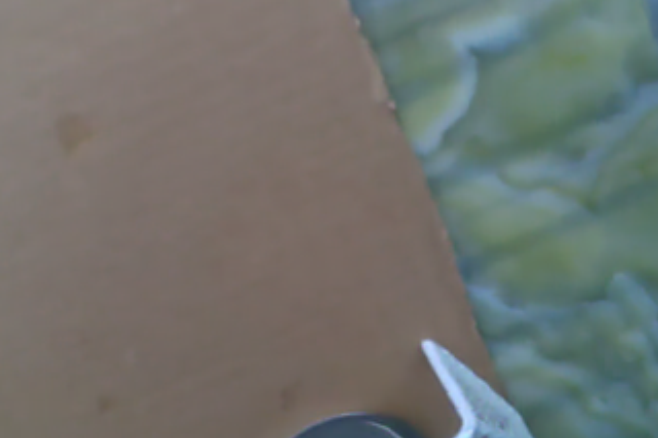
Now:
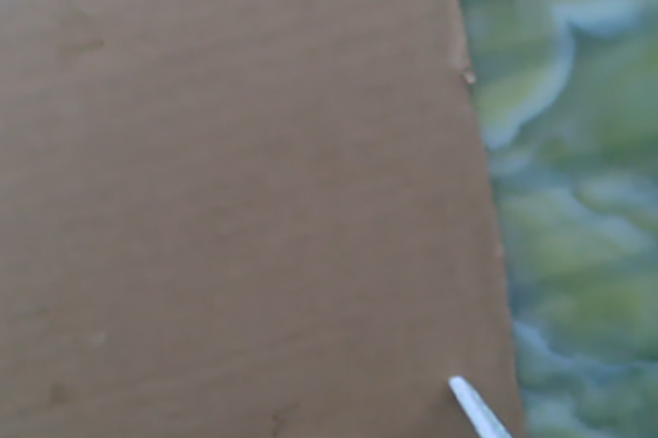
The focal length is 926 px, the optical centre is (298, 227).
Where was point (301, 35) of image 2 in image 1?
[246, 98]
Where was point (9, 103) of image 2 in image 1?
[27, 192]
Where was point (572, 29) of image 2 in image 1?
[470, 50]
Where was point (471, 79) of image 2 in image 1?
[393, 105]
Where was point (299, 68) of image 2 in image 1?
[249, 124]
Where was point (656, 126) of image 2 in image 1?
[559, 112]
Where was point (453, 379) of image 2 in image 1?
[424, 343]
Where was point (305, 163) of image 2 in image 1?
[269, 195]
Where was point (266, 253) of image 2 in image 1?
[252, 270]
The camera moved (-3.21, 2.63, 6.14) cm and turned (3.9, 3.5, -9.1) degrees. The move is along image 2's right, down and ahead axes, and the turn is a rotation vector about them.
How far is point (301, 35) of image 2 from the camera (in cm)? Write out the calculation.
In image 1: (246, 98)
Lens distortion: small
With the camera's turn undone = (246, 98) rotated by (-3.9, -3.5, 9.1) degrees = (206, 150)
Parallax in y = 150 - 35 = 115 px
Pixels from centre = 150 - 227 = -77 px
Depth = (focal length × move down - pixels from centre × move ahead) / parallax = (926 × 2.63 - (-77) × 6.14) / 115 = (2435.38 - (-472.78)) / 115 = 2908.16 / 115 = 25.3 cm
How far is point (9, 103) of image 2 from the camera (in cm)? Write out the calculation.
In image 1: (27, 192)
Lens distortion: small
With the camera's turn undone = (27, 192) rotated by (-3.9, -3.5, 9.1) degrees = (-31, 207)
Parallax in y = 207 - 103 = 104 px
Pixels from centre = 207 - 227 = -20 px
Depth = (focal length × move down - pixels from centre × move ahead) / parallax = (926 × 2.63 - (-20) × 6.14) / 104 = (2435.38 - (-122.8)) / 104 = 2558.18 / 104 = 24.6 cm
